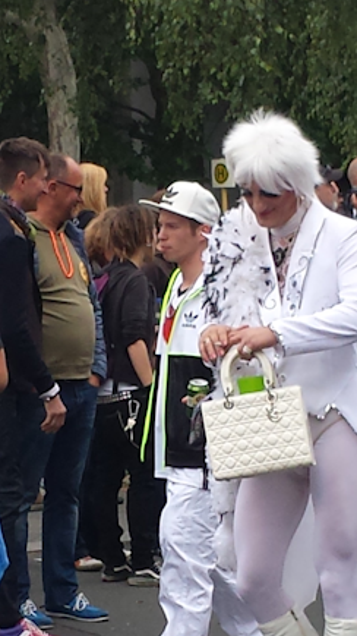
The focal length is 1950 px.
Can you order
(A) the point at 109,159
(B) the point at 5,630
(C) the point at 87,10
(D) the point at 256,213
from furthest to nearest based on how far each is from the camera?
(A) the point at 109,159
(C) the point at 87,10
(B) the point at 5,630
(D) the point at 256,213

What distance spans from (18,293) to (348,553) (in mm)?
2546

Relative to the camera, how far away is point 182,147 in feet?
146

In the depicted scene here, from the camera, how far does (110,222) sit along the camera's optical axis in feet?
32.4

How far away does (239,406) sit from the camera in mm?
5527

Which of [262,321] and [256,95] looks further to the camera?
[256,95]

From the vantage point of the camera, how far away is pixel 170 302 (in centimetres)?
702

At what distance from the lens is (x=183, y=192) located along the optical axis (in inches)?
280

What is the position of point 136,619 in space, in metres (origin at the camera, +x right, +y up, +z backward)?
(-0.19, -1.37, -8.83)

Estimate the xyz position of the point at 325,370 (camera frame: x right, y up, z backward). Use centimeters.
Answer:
(44, -15, -581)

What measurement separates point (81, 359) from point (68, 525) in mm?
768

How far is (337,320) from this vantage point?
5.60m

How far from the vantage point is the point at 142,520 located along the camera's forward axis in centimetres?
977

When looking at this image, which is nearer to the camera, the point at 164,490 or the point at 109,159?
the point at 164,490

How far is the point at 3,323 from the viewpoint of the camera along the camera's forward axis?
7.95m

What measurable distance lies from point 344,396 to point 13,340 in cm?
245

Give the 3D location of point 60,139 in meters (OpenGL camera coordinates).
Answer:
(-2.18, 3.29, -36.43)

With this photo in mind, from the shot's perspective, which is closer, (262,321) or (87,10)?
(262,321)

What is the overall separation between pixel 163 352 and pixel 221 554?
2.47 ft

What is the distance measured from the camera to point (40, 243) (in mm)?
8482

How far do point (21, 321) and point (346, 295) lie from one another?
8.32ft

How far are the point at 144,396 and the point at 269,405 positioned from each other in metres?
4.32

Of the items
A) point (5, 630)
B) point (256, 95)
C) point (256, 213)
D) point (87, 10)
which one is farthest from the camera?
point (87, 10)
